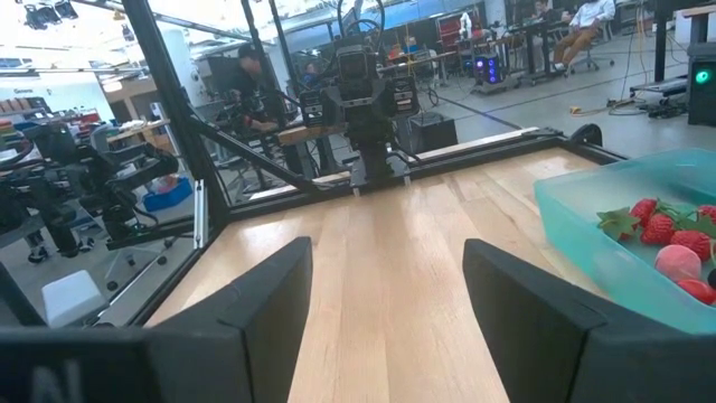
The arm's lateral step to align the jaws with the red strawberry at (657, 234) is 293 mm to the right.
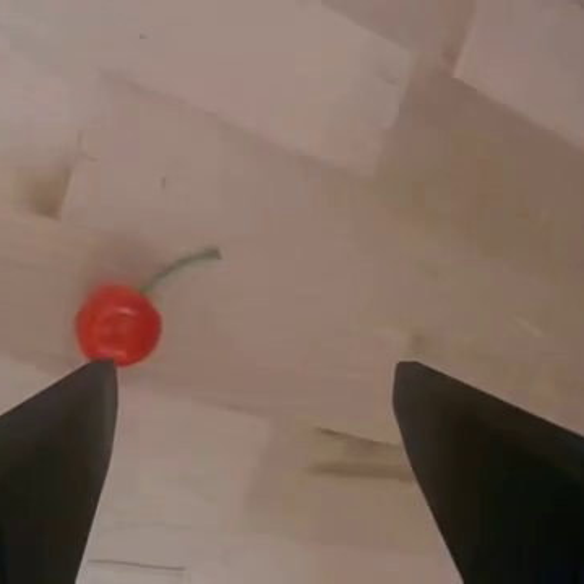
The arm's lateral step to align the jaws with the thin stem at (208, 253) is 15 mm to the left.
